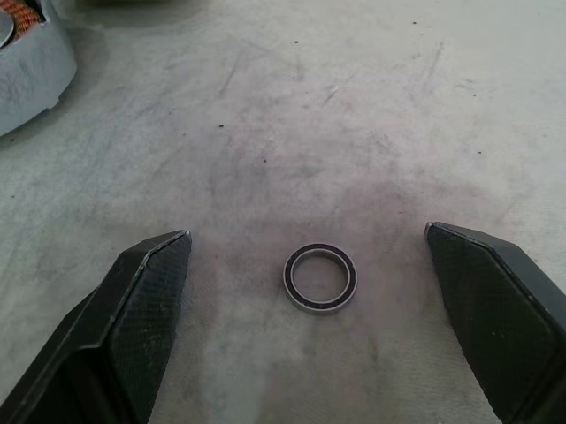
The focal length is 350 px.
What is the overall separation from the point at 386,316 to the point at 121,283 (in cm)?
6.7

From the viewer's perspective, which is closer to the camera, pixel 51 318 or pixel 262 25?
pixel 51 318

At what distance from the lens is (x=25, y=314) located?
9.6cm

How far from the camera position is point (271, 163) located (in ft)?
0.41

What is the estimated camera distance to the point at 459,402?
8.2 centimetres

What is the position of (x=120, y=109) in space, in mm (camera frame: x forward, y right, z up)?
(138, -63, 41)

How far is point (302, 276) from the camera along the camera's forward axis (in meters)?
0.10

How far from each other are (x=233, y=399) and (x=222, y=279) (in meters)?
0.03

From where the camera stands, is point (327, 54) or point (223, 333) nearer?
point (223, 333)

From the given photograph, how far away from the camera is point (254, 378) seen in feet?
0.29

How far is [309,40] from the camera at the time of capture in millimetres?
165

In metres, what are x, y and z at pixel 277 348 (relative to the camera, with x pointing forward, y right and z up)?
(0.088, 0.000, -0.035)

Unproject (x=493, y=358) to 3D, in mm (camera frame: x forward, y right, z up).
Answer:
(69, 44, -30)

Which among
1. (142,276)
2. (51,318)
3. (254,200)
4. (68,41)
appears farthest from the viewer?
(68,41)

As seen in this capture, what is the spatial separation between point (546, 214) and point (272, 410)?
0.352 ft

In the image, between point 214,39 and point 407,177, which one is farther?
point 214,39

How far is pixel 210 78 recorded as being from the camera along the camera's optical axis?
0.15 m

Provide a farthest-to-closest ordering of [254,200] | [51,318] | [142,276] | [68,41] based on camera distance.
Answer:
[68,41], [254,200], [51,318], [142,276]

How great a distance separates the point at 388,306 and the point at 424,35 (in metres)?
0.14

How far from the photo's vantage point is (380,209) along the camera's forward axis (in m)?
0.11

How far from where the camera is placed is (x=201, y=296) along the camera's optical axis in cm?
9.8

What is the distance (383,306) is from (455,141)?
0.07m
